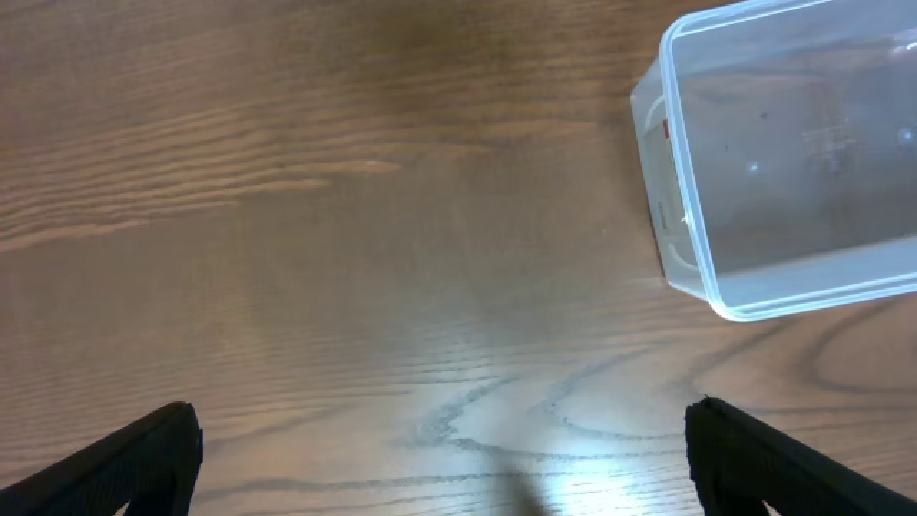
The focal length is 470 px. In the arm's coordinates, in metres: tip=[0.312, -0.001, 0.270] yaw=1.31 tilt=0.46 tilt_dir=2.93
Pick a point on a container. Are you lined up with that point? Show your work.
Container: pixel (775, 95)
Going straight down, the gripper lands at: (469, 301)
Offset right in the picture ≈ 0.239 m
Offset up in the picture ≈ 0.165 m
Picture right, in the arm's axes = (cos(yaw), sin(yaw)) = (cos(1.31), sin(1.31)) = (0.258, 0.966)
Picture up, in the arm's axes = (-sin(yaw), cos(yaw)) = (-0.966, 0.258)
Move = offset right · picture right + offset up · picture up = 0.239 · (0.258, 0.966) + 0.165 · (-0.966, 0.258) = (-0.098, 0.273) m
New position = tip + move = (0.312, -0.001) + (-0.098, 0.273) = (0.214, 0.272) m
Length of the move = √((-0.098)² + 0.273²) = 0.290 m
Lined up (within 0.02 m)? 0.290 ≥ 0.02, so no
